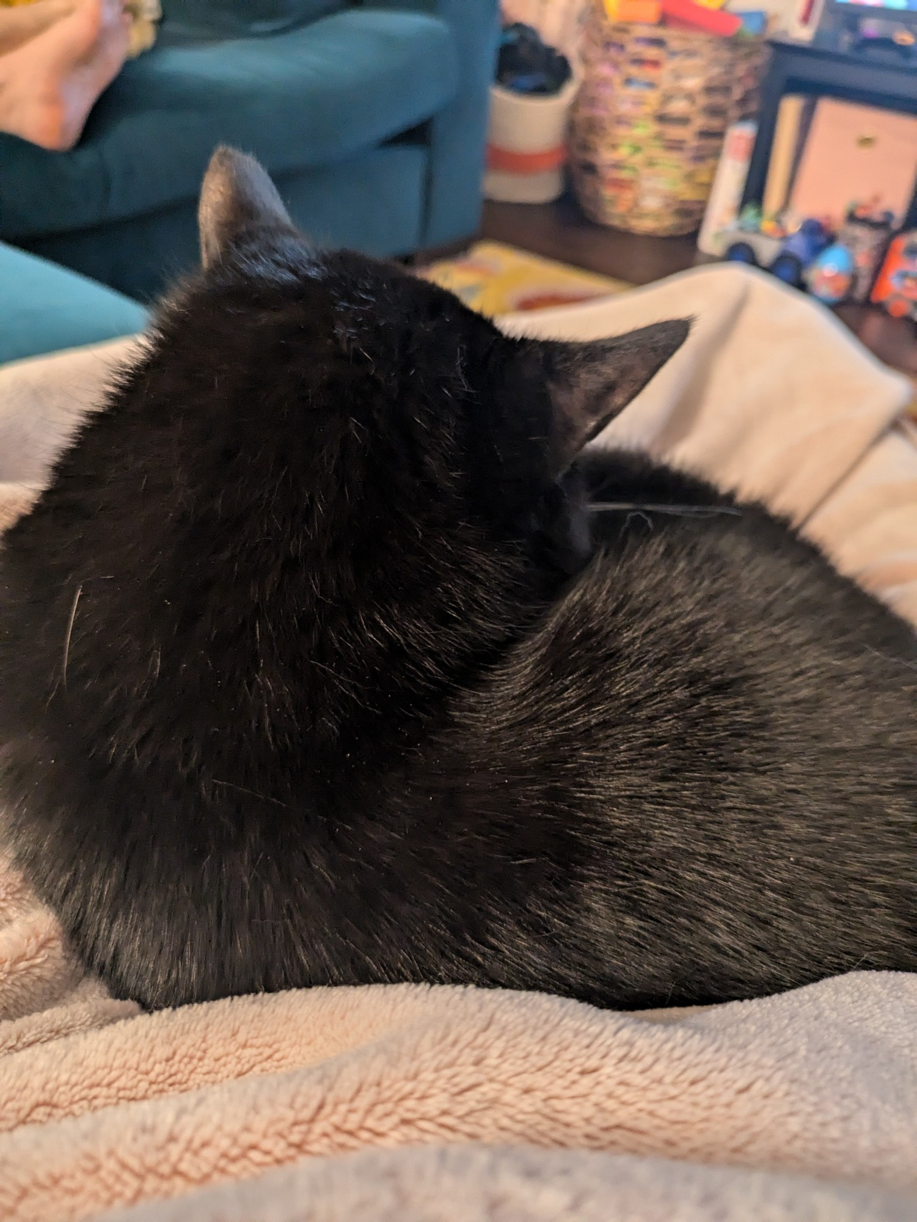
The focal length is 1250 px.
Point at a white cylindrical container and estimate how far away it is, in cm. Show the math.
Position in the image: (527, 144)
Edge pixels: (515, 203), (537, 94)
Size in pixels = sqrt((537 - 515)**2 + (203 - 94)**2) = 111 px
Actual size ~ 24.0 cm
Distance = focal length * actual size / size in pixels = 1250 * 24.0 / 111 = 270.3 cm
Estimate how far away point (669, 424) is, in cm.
158.6
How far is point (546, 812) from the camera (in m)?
1.051
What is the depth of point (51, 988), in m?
1.110
